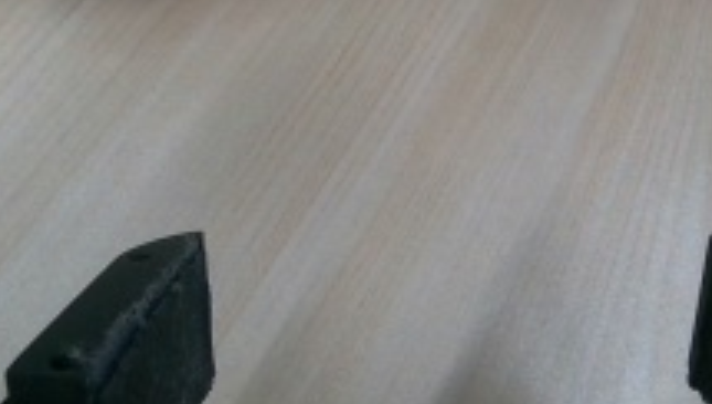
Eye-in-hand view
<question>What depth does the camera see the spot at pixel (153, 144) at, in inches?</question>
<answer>5.6 inches</answer>
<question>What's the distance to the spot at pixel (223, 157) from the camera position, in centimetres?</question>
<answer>14.2 centimetres</answer>
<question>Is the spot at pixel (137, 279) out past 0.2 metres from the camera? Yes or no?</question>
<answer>no</answer>
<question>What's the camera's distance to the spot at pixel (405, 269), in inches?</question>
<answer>5.3 inches</answer>
